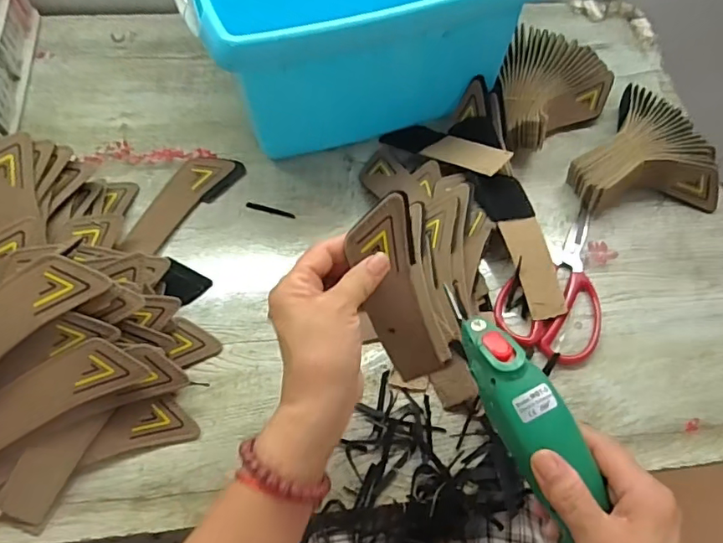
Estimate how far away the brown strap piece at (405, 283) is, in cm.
39.0
